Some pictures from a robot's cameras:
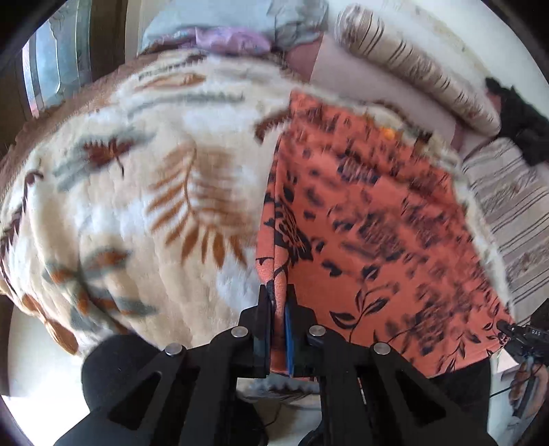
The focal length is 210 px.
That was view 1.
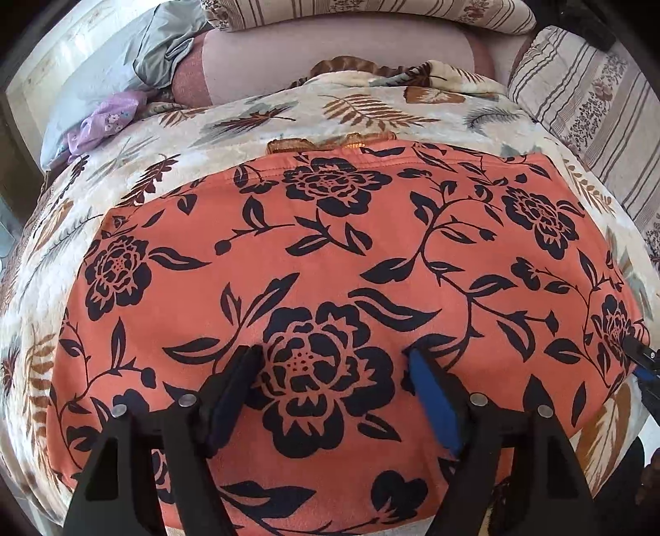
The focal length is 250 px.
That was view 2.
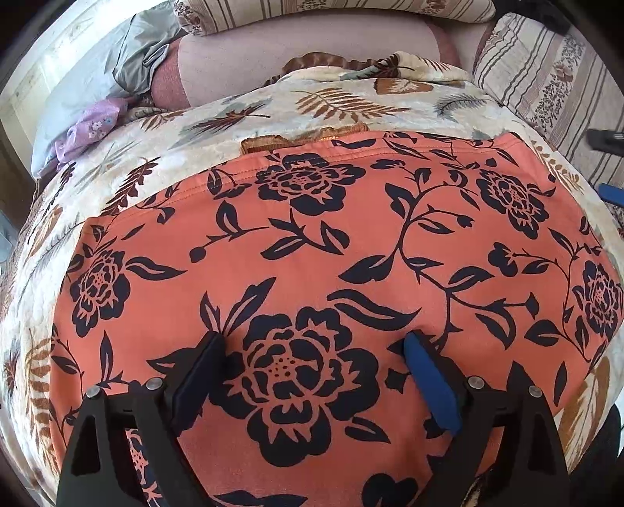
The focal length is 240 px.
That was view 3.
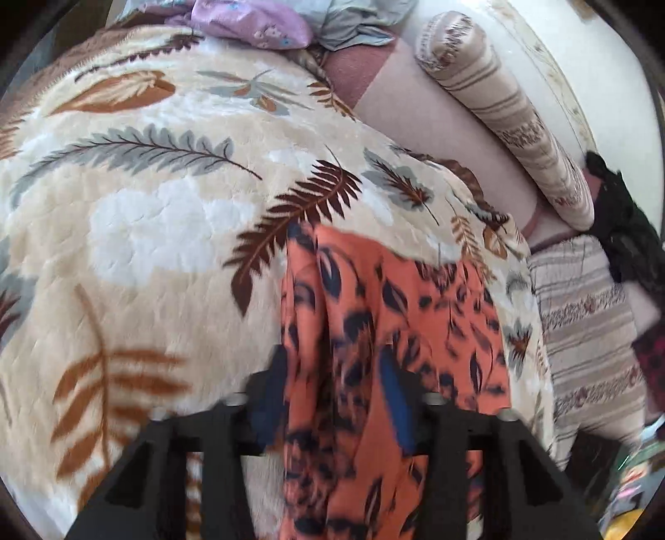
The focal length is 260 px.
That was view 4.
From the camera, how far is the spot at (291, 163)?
22.6 centimeters.

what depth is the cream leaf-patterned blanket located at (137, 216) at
12.5 centimeters.

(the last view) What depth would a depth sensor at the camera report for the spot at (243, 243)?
16.4 centimeters.

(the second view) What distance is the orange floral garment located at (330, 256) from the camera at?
13.6 centimeters.

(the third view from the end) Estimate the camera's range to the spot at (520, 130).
27.1 centimeters.

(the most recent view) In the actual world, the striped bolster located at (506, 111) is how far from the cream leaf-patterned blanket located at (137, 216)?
56.7 centimeters.

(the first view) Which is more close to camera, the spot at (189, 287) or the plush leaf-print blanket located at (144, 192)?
The spot at (189, 287).

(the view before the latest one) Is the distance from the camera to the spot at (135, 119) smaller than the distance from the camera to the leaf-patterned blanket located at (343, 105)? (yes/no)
No.

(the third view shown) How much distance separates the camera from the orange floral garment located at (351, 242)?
12.9 centimeters.

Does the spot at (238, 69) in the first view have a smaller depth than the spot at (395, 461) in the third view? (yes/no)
No.

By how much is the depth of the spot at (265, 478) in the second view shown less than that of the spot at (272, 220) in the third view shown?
6.4 centimeters.

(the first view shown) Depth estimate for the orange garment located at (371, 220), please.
24.0 centimeters.

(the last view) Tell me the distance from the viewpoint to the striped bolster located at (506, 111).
30.9 centimeters.

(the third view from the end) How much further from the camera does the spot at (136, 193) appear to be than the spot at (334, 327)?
11.2 centimeters.

